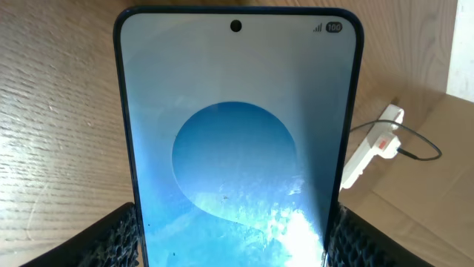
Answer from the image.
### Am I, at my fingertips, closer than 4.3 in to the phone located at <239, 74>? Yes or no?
yes

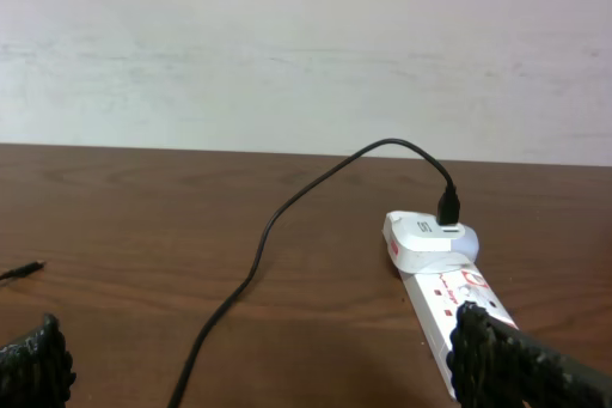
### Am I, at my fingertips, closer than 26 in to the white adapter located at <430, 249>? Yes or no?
yes

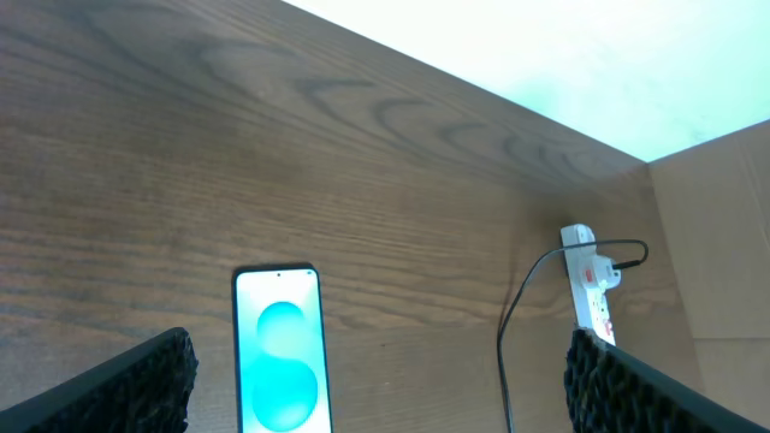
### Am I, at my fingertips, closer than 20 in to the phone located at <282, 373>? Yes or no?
yes

